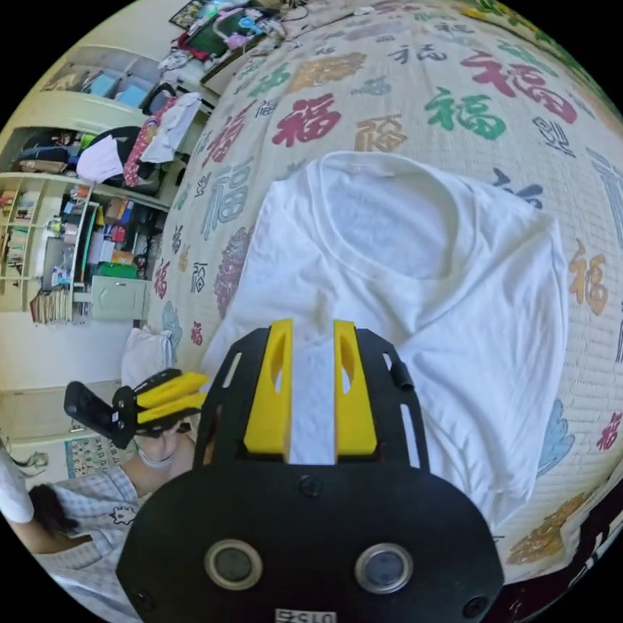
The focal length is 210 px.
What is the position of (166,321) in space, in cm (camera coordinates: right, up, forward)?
(-43.1, -2.4, 52.7)

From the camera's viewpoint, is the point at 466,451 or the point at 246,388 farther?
the point at 466,451

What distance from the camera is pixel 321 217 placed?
0.268m

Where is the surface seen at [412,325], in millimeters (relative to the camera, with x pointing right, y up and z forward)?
(105, -13, 200)

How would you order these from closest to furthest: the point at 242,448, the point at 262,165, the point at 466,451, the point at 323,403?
the point at 242,448 < the point at 466,451 < the point at 323,403 < the point at 262,165

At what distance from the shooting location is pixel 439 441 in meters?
0.171

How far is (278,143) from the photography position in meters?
0.329

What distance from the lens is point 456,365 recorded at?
173 mm

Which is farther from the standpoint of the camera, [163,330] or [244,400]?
[163,330]

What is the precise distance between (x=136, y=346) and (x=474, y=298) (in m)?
0.810

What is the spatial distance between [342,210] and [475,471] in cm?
35.5

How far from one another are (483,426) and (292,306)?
275 millimetres

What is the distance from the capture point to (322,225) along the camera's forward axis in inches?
10.47

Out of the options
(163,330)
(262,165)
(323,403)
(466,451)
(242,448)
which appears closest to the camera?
(242,448)

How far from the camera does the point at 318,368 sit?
0.257 metres

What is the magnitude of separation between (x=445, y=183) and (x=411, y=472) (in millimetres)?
267

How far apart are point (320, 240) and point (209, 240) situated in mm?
288

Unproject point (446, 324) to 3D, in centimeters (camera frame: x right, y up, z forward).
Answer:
(13.5, -1.0, 18.1)

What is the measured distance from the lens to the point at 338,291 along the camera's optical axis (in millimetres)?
249

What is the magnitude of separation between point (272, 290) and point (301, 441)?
22.6 centimetres

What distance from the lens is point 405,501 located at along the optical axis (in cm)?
3.6

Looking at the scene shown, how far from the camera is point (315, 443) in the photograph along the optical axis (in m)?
0.252

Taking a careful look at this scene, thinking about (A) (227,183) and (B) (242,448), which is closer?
(B) (242,448)
